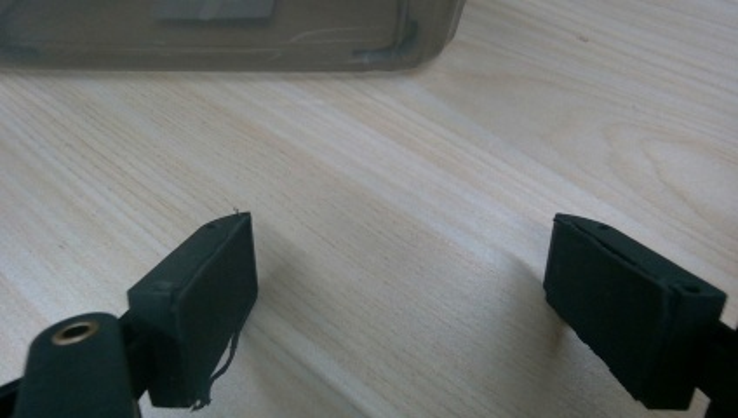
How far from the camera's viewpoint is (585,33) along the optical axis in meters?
0.155

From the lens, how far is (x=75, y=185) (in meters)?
0.120

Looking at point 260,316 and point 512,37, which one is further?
point 512,37

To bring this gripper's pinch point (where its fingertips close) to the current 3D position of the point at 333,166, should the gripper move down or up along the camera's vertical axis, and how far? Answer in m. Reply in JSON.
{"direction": "up", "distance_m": 0.020}

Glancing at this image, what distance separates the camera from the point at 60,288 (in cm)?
10.4

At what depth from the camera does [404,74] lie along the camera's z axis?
0.144 meters

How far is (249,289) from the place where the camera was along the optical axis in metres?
0.092

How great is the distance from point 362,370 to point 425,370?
0.015m

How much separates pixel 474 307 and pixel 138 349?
0.253ft

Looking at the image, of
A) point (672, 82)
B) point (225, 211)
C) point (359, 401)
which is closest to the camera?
point (359, 401)

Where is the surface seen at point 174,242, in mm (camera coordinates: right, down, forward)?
(-56, 10, 110)

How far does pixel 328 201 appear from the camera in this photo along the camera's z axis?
117 millimetres

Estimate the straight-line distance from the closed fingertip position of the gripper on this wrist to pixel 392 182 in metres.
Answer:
0.017

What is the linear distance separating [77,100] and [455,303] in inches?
5.90

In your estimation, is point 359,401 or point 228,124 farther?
point 228,124

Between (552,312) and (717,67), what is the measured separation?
0.128 m

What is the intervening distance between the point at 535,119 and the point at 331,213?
0.079 metres

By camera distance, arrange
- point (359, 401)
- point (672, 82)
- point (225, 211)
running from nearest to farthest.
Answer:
point (359, 401)
point (225, 211)
point (672, 82)

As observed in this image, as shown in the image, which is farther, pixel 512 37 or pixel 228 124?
pixel 512 37

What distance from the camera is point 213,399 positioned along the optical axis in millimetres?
90

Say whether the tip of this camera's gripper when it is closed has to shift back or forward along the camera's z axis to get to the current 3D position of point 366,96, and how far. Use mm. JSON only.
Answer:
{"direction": "forward", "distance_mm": 26}

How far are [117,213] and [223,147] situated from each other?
3.8cm

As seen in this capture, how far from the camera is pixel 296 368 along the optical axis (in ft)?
0.307

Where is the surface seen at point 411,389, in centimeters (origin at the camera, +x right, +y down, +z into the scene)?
(1.0, 4.4, 9.1)

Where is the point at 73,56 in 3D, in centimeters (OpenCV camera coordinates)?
(-11.6, -6.0, 14.7)

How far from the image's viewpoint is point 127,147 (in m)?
0.127

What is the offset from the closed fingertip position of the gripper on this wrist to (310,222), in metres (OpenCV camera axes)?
(-0.026, -0.003, 0.001)
